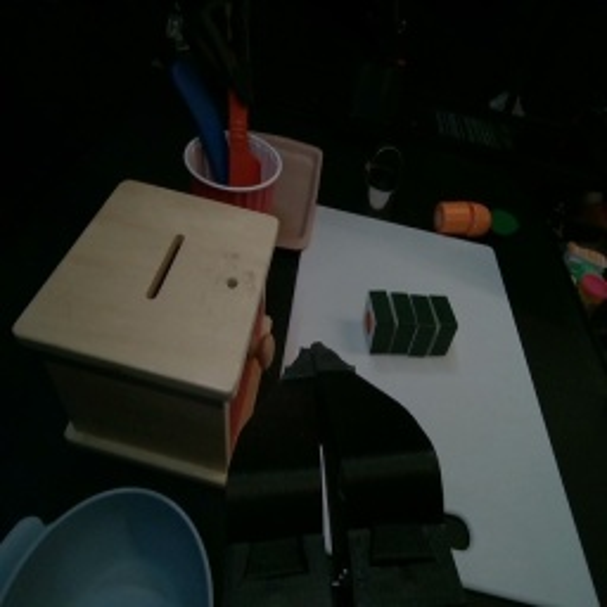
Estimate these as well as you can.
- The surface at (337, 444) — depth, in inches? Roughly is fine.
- Roughly 3 inches.
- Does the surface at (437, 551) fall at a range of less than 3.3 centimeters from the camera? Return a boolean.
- False
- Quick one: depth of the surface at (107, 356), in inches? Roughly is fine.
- Roughly 8 inches.
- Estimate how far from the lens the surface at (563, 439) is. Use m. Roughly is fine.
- Roughly 0.35 meters.
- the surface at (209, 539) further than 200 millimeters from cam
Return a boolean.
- False
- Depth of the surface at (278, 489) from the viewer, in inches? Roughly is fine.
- Roughly 3 inches.
